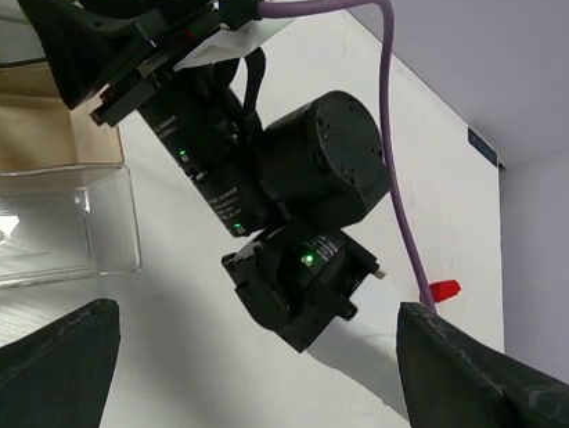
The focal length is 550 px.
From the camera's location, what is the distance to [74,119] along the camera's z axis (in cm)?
45.6

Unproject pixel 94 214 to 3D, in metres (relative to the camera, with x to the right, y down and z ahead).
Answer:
(-0.158, 0.000, 0.451)

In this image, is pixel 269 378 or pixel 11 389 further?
pixel 269 378

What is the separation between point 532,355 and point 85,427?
94.1 centimetres

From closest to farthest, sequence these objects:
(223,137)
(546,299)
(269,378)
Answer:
1. (223,137)
2. (269,378)
3. (546,299)

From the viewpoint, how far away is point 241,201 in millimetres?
341

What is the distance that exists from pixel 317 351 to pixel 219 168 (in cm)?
13.7

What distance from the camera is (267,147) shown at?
0.318m

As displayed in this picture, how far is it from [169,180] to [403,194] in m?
0.390

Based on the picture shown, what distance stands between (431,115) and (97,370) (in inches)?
33.16

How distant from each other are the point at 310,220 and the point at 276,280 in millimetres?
45

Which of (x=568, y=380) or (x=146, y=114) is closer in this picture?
(x=146, y=114)

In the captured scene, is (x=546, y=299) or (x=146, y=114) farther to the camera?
(x=546, y=299)

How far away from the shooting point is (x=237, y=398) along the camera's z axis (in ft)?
1.658

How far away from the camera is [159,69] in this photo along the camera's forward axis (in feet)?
0.962

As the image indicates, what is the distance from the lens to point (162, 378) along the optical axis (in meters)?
0.457

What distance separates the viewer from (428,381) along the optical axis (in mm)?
115

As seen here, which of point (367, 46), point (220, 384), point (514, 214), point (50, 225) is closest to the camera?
point (50, 225)

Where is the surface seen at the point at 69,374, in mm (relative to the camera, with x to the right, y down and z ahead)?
(-45, 34, 112)

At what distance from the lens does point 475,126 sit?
39.32 inches

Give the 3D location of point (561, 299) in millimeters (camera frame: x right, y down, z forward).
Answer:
(471, 146, 919)

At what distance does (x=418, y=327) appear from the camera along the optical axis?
0.406 feet

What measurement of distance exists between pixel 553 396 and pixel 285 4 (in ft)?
0.751
